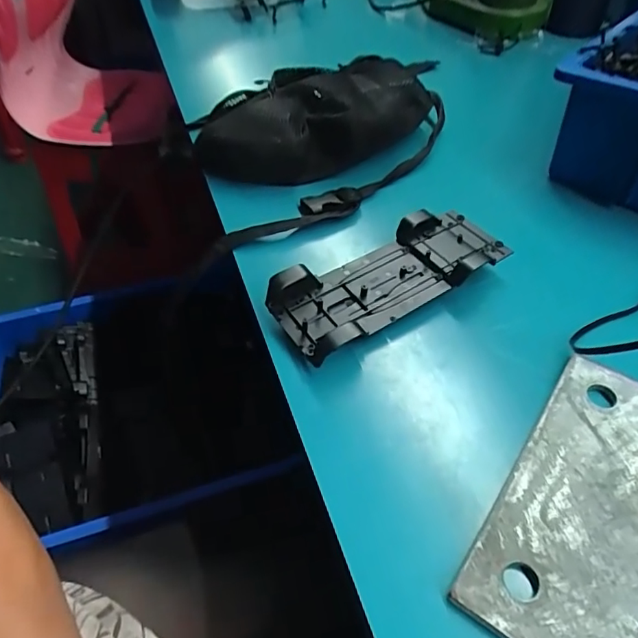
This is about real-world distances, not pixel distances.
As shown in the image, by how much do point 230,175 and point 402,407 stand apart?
320 millimetres

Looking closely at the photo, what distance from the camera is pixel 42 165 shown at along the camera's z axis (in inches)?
43.28

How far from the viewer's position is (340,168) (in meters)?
0.545

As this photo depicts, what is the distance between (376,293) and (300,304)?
60mm

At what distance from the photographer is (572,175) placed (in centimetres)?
52.0

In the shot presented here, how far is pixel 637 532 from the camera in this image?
278 mm

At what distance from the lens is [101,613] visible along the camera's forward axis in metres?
0.395

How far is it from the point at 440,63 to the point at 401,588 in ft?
2.398

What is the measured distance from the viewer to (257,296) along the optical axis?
1.354 ft

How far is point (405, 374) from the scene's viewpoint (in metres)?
0.358

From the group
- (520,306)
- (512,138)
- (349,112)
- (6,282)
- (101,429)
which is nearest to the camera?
(520,306)

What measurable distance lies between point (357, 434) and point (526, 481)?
4.12 inches

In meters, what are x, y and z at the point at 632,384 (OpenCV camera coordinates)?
(0.214, 0.045, 0.347)

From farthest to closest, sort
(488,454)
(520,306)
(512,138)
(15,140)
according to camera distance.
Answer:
(15,140) > (512,138) > (520,306) > (488,454)

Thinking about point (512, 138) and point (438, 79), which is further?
point (512, 138)

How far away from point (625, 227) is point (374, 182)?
246 mm

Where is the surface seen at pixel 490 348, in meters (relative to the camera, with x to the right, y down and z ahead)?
(0.128, 0.022, 0.377)

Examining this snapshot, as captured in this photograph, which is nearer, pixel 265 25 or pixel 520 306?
pixel 520 306

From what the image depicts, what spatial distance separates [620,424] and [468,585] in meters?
0.149

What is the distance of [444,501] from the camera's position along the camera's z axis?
29.8 centimetres

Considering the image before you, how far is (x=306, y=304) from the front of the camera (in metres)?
0.388

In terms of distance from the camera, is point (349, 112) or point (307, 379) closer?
point (307, 379)

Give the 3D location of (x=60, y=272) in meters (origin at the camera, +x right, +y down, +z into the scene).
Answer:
(-0.771, -0.140, 1.515)
